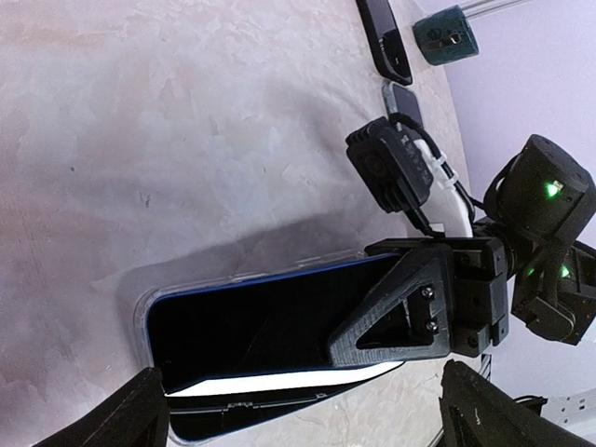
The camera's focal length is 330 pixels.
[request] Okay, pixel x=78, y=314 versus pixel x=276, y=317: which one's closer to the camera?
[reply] pixel x=78, y=314
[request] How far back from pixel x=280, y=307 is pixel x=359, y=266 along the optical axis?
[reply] 2.4 centimetres
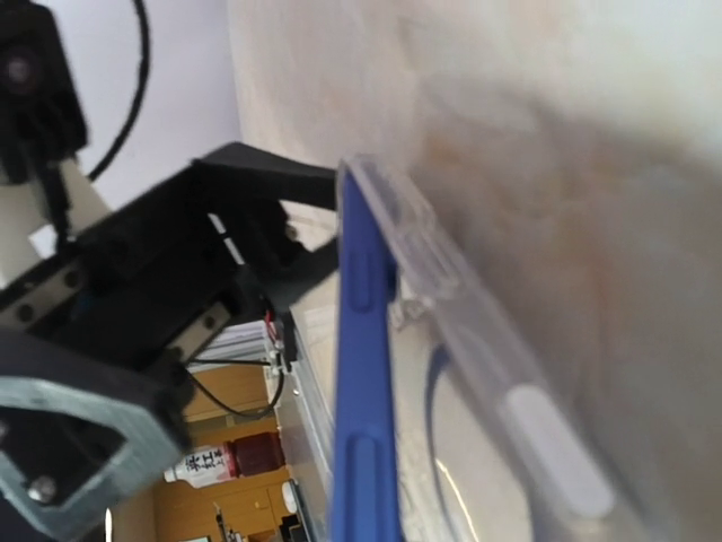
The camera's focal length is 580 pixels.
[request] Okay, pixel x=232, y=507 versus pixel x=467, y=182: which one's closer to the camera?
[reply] pixel x=467, y=182
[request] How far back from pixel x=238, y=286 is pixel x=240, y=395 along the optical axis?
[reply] 150.9 centimetres
